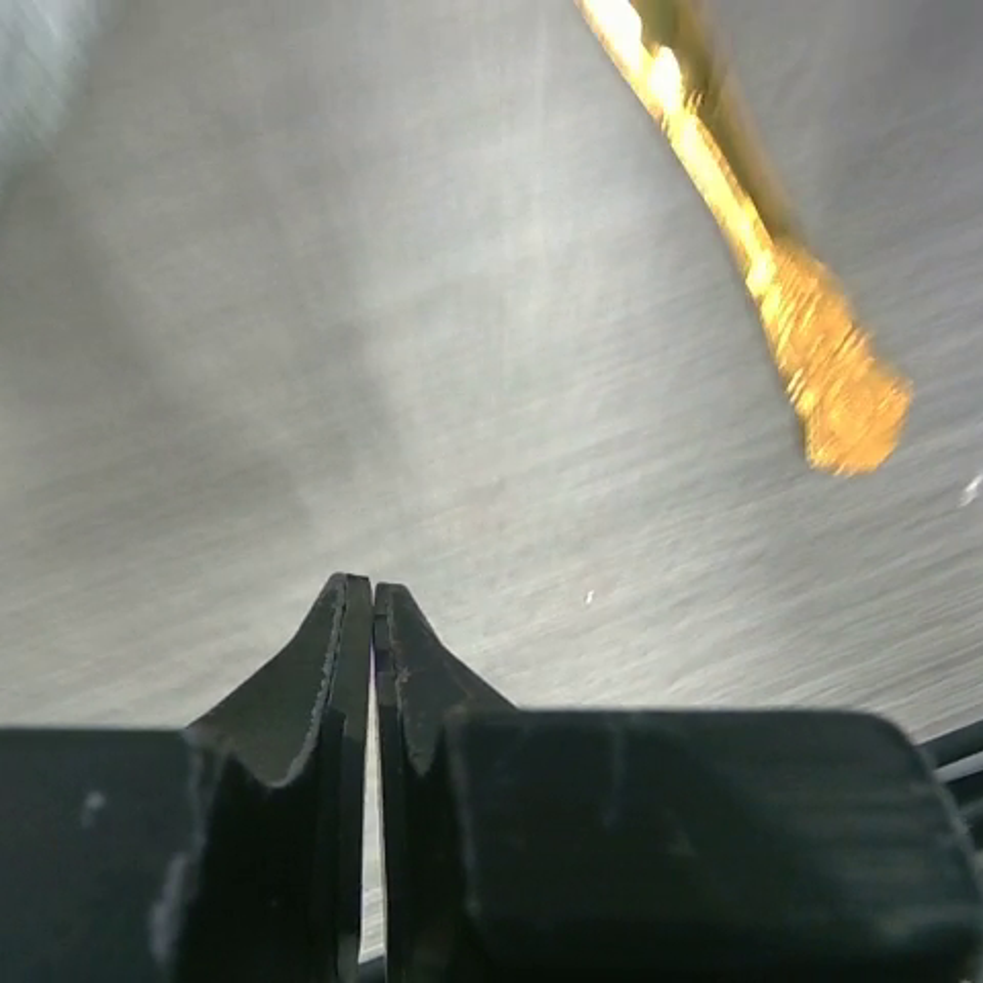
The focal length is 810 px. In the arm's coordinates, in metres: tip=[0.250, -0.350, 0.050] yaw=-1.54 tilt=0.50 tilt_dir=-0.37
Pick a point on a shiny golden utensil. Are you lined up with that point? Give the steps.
Shiny golden utensil: pixel (850, 404)
Where the gripper would land: (337, 514)
Offset right in the picture ≈ 0.127 m
Offset up in the picture ≈ 0.019 m
Picture right, in the arm's axes = (cos(yaw), sin(yaw)) = (cos(-1.54), sin(-1.54)) = (0.031, -1.000)
Picture up, in the arm's axes = (-sin(yaw), cos(yaw)) = (1.000, 0.031)
Move = offset right * picture right + offset up * picture up = 0.127 * (0.031, -1.000) + 0.019 * (1.000, 0.031) = (0.023, -0.126) m
New position = tip + move = (0.250, -0.350) + (0.023, -0.126) = (0.273, -0.476) m
Distance to move = sqrt(0.023^2 + (-0.126)^2) = 0.128 m
Lined up (within 0.02 m)? 0.128 >= 0.02, so no
